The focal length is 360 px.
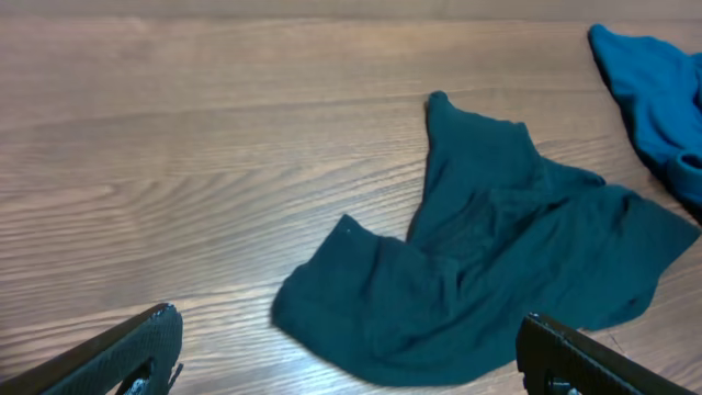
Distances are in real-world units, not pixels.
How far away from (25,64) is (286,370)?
0.433 meters

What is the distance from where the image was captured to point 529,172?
1.418 ft

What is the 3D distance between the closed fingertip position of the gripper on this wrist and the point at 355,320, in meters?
0.233

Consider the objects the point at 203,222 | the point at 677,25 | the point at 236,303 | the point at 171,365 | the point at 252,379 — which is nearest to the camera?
the point at 171,365

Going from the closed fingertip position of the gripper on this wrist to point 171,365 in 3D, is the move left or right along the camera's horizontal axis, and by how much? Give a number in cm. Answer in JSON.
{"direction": "left", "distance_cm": 4.6}

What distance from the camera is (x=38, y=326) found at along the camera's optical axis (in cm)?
27.7

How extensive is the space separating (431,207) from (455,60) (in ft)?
0.881

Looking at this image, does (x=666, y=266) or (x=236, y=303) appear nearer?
(x=236, y=303)

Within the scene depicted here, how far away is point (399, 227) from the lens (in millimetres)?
379

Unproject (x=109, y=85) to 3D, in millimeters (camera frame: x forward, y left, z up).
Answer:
(398, 274, 128)

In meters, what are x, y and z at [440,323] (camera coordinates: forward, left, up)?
(0.331, -0.082, -0.116)

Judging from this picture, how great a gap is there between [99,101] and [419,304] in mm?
400

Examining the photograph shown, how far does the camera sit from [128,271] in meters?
0.309

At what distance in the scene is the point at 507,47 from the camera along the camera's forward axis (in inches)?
22.55

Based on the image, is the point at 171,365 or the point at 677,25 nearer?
the point at 171,365

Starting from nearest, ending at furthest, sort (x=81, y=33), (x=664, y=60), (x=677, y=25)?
1. (x=81, y=33)
2. (x=664, y=60)
3. (x=677, y=25)

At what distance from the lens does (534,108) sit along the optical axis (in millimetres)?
514

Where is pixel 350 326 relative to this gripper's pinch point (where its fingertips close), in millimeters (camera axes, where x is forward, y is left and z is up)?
(217, 0, -79)

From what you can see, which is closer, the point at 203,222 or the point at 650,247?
the point at 203,222

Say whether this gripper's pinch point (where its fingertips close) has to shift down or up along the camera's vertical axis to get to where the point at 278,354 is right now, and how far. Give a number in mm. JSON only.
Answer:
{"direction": "down", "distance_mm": 98}

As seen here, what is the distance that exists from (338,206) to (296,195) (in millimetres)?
45

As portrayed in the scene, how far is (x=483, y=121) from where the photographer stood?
47.4 cm

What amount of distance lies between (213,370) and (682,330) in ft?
1.573

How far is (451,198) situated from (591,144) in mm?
261

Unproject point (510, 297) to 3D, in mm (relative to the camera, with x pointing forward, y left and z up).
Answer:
(353, -158, -99)

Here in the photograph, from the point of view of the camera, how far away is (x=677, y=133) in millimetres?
502

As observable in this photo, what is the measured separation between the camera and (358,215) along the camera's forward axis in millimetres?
377
